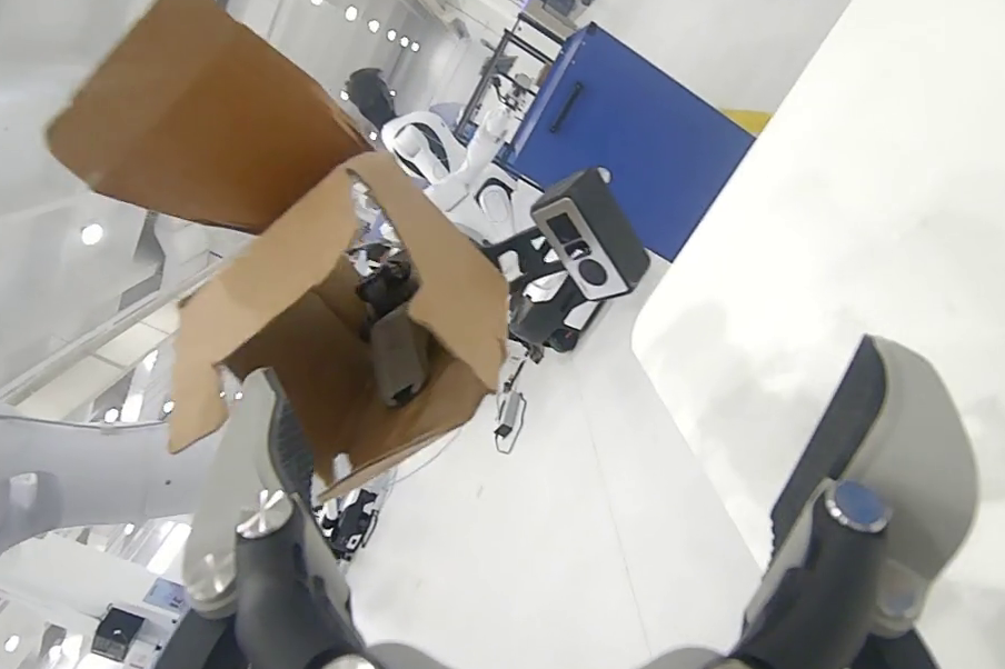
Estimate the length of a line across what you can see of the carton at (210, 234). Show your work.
Actual span ≈ 16.2 cm
Endpoints: (72, 100), (425, 443)
Apparent span = √((425 − 72)² + (443 − 100)²) = 492 px
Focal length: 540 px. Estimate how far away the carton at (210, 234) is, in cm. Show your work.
Depth = focal length × actual span ÷ apparent span = 540 × 16.2 ÷ 492 = 17.8 cm
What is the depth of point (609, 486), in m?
1.938
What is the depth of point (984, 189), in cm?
33.3
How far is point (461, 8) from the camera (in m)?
6.184
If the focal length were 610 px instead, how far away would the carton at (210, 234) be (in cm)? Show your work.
Depth = focal length × actual span ÷ apparent span = 610 × 16.2 ÷ 492 = 20.1 cm
